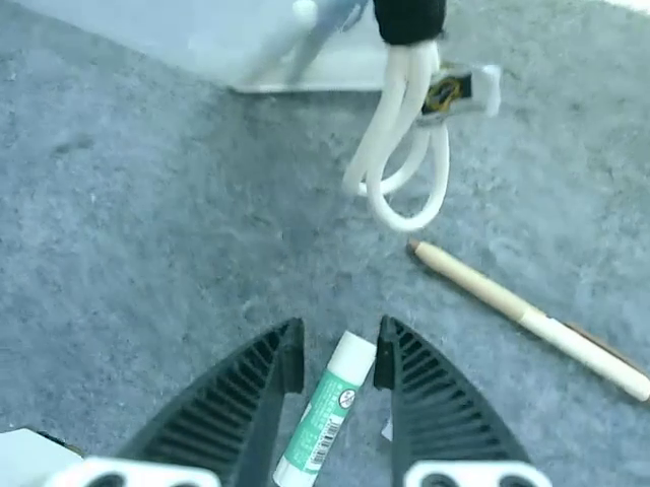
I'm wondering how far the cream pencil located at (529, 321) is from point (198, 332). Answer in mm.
approx. 176 mm
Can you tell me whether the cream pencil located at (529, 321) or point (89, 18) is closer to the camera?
the cream pencil located at (529, 321)
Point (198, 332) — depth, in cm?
approx. 25.7 cm
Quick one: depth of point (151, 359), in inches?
approx. 10.1 in
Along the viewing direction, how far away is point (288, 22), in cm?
approx. 29.8 cm
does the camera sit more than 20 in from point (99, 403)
no
